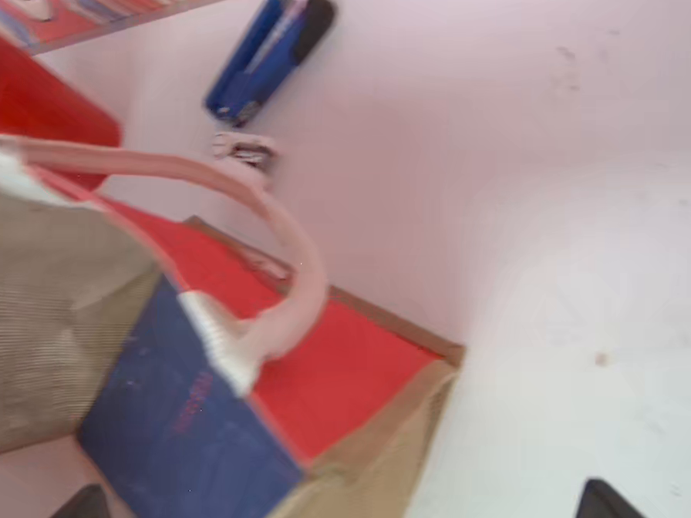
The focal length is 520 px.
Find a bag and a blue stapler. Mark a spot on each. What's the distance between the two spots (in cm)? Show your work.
Bag: at (31, 264), depth ≈ 30.8 cm
Blue stapler: at (293, 19), depth ≈ 50.6 cm
Difference in the image plane ≈ 24.6 cm
Depth difference = 50.6 − 30.8 = 19.8 cm
Straight-line distance = √(difference in the image plane² + depth difference²) = √(24.6² + 19.8²) = 31.6 cm
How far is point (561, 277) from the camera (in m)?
0.370
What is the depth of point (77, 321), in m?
0.350
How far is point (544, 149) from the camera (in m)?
0.406
